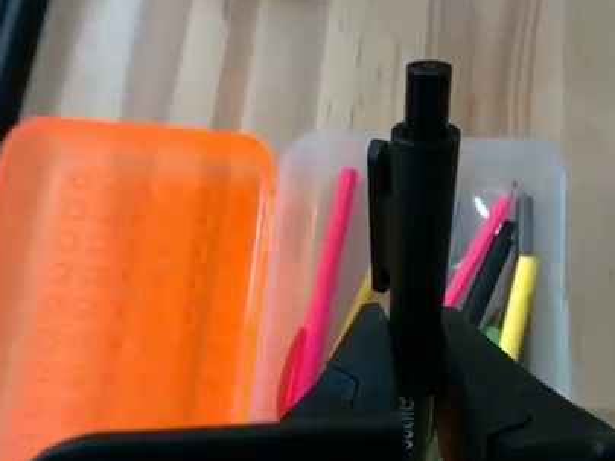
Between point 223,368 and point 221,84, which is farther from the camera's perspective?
point 221,84

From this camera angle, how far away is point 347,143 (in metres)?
0.271

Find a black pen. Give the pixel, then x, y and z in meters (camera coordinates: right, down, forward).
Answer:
(423, 215), at (0.019, -0.002, 0.077)

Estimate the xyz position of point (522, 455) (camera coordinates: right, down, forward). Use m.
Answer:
(0.024, 0.025, 0.051)

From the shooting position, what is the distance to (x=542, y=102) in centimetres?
25.3

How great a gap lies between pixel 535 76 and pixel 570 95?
0.021m

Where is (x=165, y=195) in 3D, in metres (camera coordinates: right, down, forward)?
(-0.075, -0.018, 0.278)

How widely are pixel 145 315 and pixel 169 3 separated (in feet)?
0.643

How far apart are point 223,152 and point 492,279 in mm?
150

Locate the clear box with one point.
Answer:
(545, 200)

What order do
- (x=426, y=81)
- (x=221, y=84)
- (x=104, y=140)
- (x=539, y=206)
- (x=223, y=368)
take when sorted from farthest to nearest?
1. (x=221, y=84)
2. (x=104, y=140)
3. (x=223, y=368)
4. (x=539, y=206)
5. (x=426, y=81)

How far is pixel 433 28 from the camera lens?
28.0 cm

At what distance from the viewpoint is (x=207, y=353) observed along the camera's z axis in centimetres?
25.5

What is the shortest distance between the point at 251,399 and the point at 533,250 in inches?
5.95

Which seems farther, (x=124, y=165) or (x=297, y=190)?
(x=124, y=165)

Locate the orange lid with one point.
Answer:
(104,291)

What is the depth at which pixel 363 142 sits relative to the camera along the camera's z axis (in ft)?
0.883

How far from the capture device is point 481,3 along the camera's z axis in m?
0.277

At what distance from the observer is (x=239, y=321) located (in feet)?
0.842

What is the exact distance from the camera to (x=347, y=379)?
0.071m
